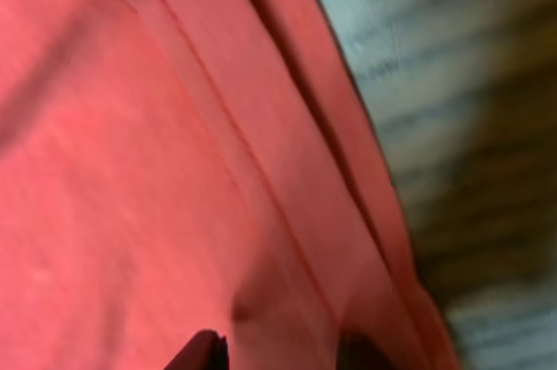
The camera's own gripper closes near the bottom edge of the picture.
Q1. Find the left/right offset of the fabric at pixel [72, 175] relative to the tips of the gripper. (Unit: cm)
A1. Close to 4.3 centimeters to the left.

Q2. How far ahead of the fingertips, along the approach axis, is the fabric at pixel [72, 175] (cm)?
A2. 2.8 centimeters from the fingertips.

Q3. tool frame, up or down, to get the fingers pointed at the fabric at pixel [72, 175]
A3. You'd move up.

